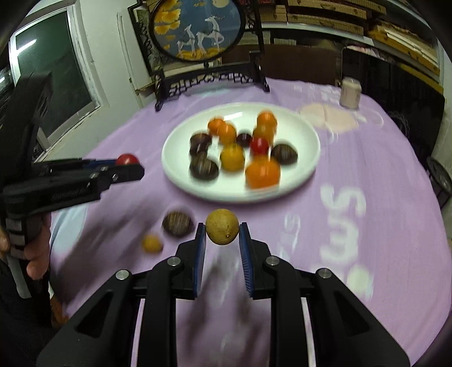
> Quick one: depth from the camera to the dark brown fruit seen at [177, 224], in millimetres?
189
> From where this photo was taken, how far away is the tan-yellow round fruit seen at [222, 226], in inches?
4.5
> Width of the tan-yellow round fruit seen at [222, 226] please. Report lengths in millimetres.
23
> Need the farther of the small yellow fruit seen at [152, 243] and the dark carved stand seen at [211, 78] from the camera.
dark carved stand
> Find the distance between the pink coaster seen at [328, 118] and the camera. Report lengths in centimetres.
33.4
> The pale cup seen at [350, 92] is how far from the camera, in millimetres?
339
